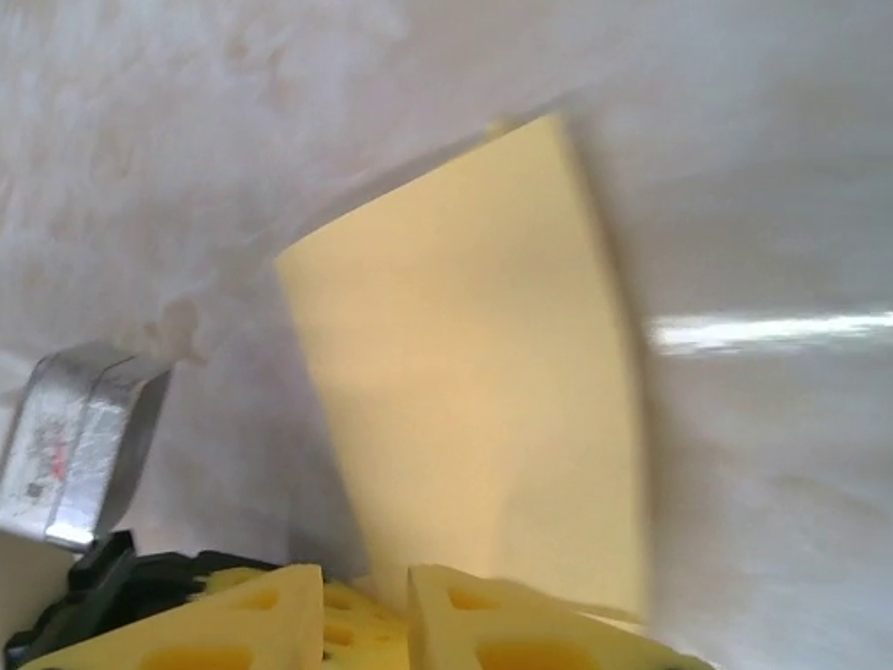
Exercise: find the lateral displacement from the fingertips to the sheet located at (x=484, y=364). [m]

It's 0.030 metres to the right.

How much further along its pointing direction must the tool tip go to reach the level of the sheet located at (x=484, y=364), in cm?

8.5 centimetres more.

